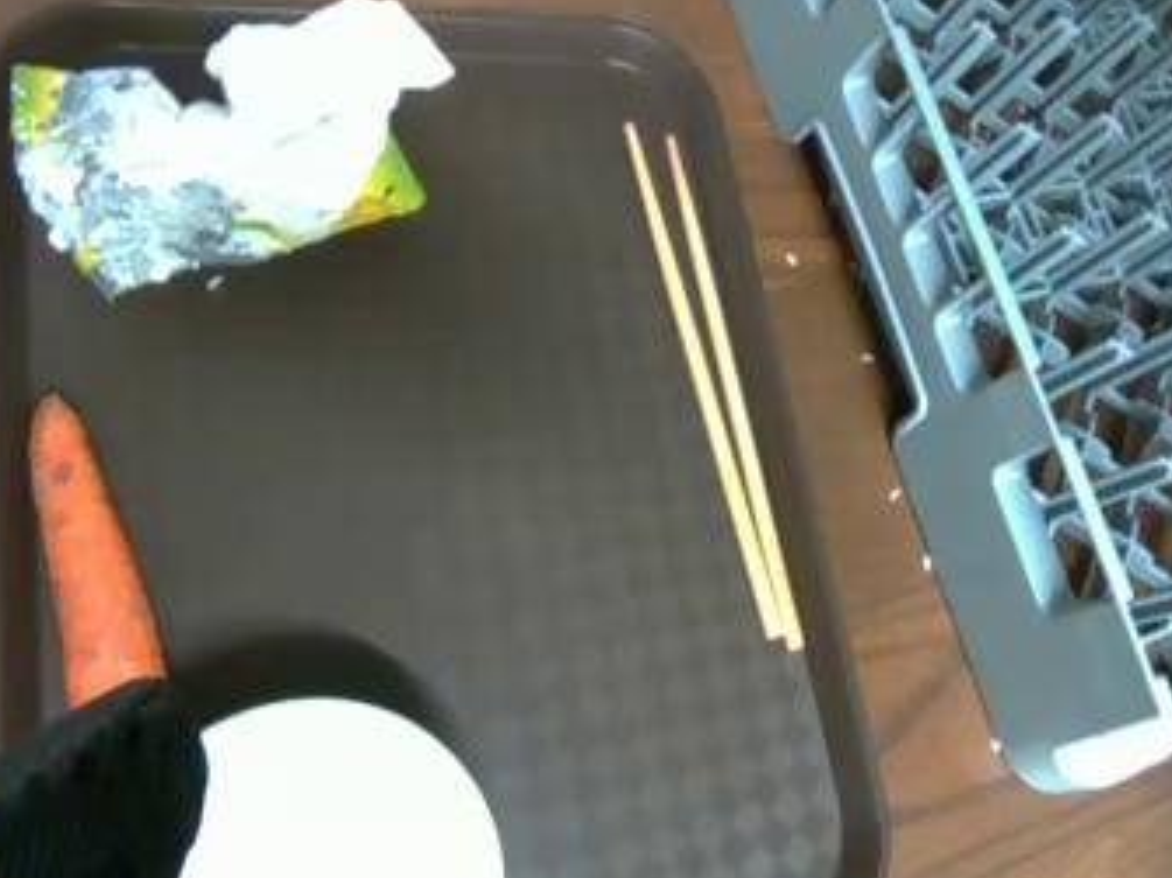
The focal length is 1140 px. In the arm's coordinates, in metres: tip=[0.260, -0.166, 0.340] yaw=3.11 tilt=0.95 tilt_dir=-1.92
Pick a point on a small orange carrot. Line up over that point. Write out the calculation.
Small orange carrot: pixel (110, 634)
Spot straight below the gripper: (329, 816)
Offset right in the picture ≈ -0.075 m
Offset up in the picture ≈ 0.052 m
Picture right, in the arm's axes = (cos(yaw), sin(yaw)) = (cos(3.11), sin(3.11)) = (-1.000, 0.032)
Picture up, in the arm's axes = (-sin(yaw), cos(yaw)) = (-0.032, -1.000)
Move = offset right × picture right + offset up × picture up = -0.075 × (-1.000, 0.032) + 0.052 × (-0.032, -1.000) = (0.073, -0.054) m
Goal = tip + move = (0.260, -0.166) + (0.073, -0.054) = (0.333, -0.220) m
Length of the move = √(0.073² + (-0.054)²) = 0.091 m
Lined up before the move (within 0.02 m)? 0.091 ≥ 0.02, so no
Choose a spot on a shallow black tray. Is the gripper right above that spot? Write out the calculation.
Shallow black tray: pixel (397, 425)
Spot straight below the gripper: (329, 816)
Offset right in the picture ≈ 0.007 m
Offset up in the picture ≈ 0.141 m
Picture right, in the arm's axes = (cos(yaw), sin(yaw)) = (cos(3.11), sin(3.11)) = (-1.000, 0.032)
Picture up, in the arm's axes = (-sin(yaw), cos(yaw)) = (-0.032, -1.000)
Move = offset right × picture right + offset up × picture up = 0.007 × (-1.000, 0.032) + 0.141 × (-0.032, -1.000) = (-0.012, -0.141) m
Goal = tip + move = (0.260, -0.166) + (-0.012, -0.141) = (0.248, -0.307) m
Length of the move = √((-0.012)² + (-0.141)²) = 0.142 m
Lined up (within 0.02 m)? 0.142 ≥ 0.02, so no
